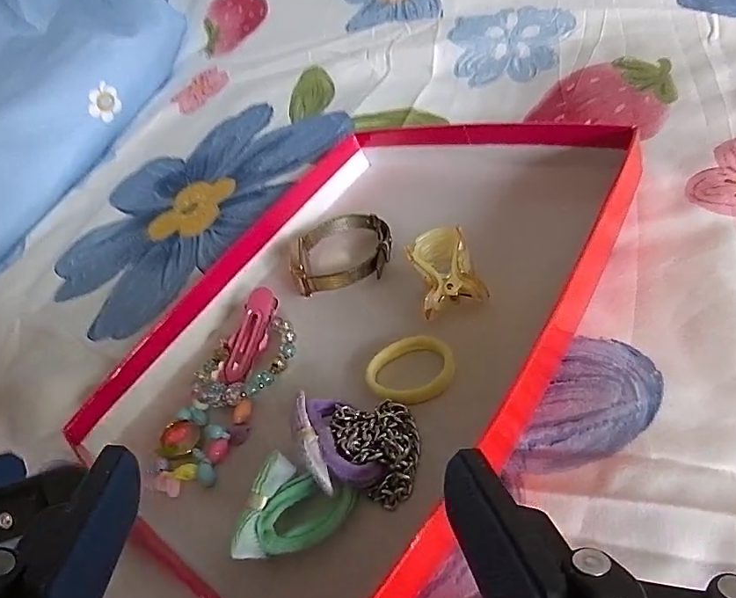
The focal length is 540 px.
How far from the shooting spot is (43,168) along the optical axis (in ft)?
1.759

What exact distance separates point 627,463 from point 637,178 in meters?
0.162

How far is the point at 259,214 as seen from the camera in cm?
37.5

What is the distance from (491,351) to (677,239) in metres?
0.108

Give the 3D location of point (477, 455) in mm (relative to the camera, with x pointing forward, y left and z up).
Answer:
(105, -23, -31)

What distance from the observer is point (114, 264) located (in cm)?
41.9

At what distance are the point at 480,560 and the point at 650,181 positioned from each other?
0.241 metres

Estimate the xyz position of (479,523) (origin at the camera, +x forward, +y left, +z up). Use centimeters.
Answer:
(9.2, -2.2, -4.1)

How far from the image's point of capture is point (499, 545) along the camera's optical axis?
8.4cm

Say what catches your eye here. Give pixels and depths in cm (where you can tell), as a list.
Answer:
- chain (387, 440)
- sheet (717, 413): 15.8 cm

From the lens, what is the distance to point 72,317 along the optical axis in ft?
1.252

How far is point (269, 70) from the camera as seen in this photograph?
541mm

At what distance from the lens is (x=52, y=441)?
0.910 ft

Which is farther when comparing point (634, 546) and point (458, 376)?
point (458, 376)

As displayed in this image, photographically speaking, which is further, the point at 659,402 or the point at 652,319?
the point at 652,319

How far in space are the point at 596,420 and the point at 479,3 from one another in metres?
0.423

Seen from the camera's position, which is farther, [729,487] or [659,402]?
[659,402]

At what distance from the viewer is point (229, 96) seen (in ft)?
1.803
